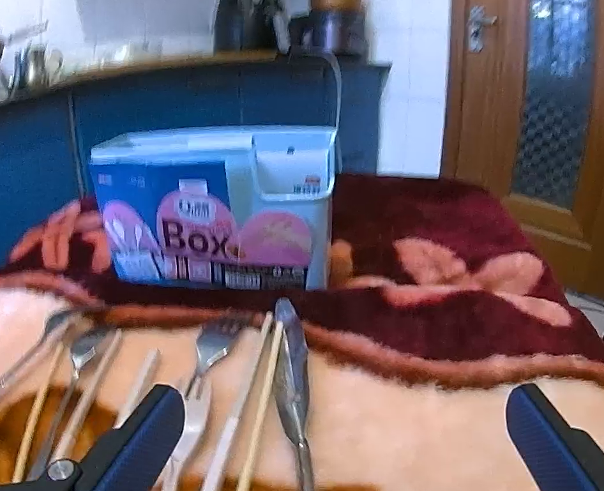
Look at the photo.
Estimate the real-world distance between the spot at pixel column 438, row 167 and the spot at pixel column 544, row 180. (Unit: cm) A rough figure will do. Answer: 44 centimetres
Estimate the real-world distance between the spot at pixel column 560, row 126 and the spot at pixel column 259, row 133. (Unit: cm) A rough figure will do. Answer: 131 centimetres
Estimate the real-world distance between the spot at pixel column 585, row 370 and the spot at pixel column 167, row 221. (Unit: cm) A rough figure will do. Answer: 30 centimetres
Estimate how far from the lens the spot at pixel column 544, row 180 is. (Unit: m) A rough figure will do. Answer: 1.25 metres
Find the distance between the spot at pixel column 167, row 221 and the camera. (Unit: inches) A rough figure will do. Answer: 11 inches
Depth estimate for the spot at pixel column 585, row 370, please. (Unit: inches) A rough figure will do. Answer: 7 inches
